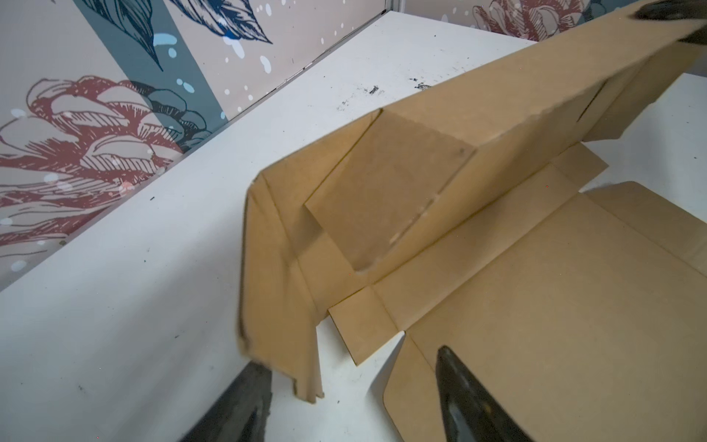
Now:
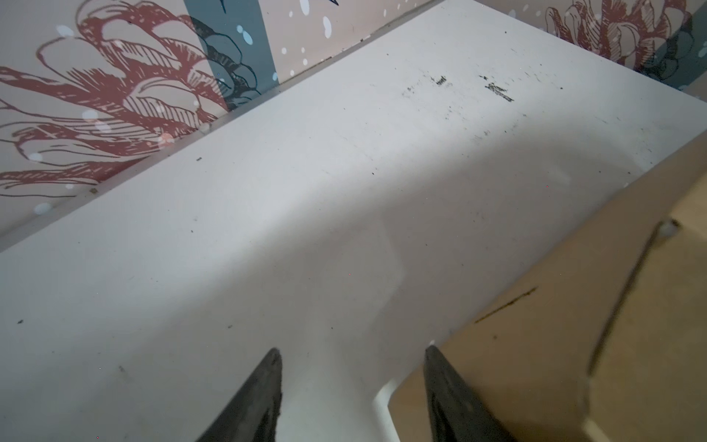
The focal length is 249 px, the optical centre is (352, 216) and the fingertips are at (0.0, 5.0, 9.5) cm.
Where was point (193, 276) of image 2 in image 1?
[145, 298]
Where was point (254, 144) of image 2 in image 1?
[202, 176]
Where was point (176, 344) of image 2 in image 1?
[131, 357]
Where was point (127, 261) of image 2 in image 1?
[89, 295]
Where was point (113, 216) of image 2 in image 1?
[78, 261]
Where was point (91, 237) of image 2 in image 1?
[57, 281]
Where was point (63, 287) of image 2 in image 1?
[33, 326]
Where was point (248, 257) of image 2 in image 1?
[194, 274]
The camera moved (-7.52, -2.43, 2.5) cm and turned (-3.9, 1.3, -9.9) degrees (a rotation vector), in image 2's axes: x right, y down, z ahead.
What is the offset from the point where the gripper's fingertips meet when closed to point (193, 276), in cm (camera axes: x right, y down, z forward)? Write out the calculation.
Same point in image 1: (145, 298)
Lens distortion: small
Without the rotation = (145, 298) rotated by (3.9, -1.3, 9.9) degrees = (129, 244)
Shift in x = 129 − 193 = -64 px
Pixels from centre = 129 − 352 = -223 px
Depth = (focal length × move right − pixels from centre × move ahead) / shift = (249 × (-7.52) − (-223) × 2.5) / (-64) = (-1872.48 − (-557.5)) / (-64) = -1314.98 / (-64) = 20.5 cm
Right of the camera ≈ -13.1 cm
Down from the camera ≈ 4.7 cm
From the fingertips = (right, down, depth) − fingertips = (-13.1, 4.7, 20.5) − (0.0, 5.0, 9.5) = (-13.1, -0.3, 11.0) cm
Between the fingers? no
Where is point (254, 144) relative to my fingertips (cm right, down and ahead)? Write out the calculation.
Same point in image 1: (202, 176)
Lens distortion: small
Without the rotation = (202, 176) rotated by (3.9, -1.3, 9.9) degrees = (202, 131)
Shift in x = 202 − 254 = -52 px
Pixels from centre = 202 − 352 = -150 px
Depth = (focal length × move right − pixels from centre × move ahead) / shift = (249 × (-7.52) − (-150) × 2.5) / (-52) = (-1872.48 − (-375)) / (-52) = -1497.48 / (-52) = 28.8 cm
Right of the camera ≈ -11.2 cm
Down from the camera ≈ -7.8 cm
From the fingertips = (right, down, depth) − fingertips = (-11.2, -7.8, 28.8) − (0.0, 5.0, 9.5) = (-11.2, -12.8, 19.3) cm
Between the fingers? no
